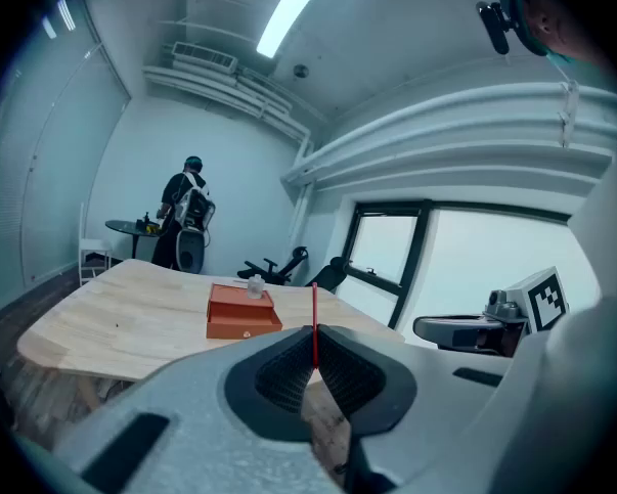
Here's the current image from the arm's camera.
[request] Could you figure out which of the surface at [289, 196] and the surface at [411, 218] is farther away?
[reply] the surface at [289, 196]
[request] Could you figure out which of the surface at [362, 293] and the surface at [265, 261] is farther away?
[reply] the surface at [265, 261]
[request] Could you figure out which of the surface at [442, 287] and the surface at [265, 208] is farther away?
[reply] the surface at [265, 208]
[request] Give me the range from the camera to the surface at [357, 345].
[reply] roughly 8 cm
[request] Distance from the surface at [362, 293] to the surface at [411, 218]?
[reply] roughly 96 cm
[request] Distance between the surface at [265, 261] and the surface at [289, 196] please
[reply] roughly 117 cm
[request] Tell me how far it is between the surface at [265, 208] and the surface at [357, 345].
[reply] roughly 254 cm
